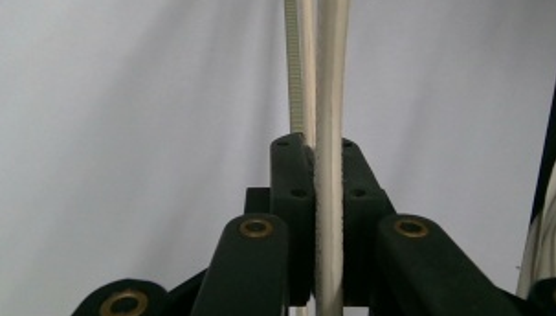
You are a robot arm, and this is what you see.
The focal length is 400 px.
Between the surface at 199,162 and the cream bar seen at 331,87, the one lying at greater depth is the surface at 199,162.
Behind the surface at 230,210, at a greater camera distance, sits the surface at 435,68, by 4.8 cm.
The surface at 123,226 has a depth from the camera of 16.9 cm.
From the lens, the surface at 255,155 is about 19.1 cm away.
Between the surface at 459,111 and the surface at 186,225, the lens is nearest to the surface at 186,225.
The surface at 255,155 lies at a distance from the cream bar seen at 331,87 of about 11.6 cm.
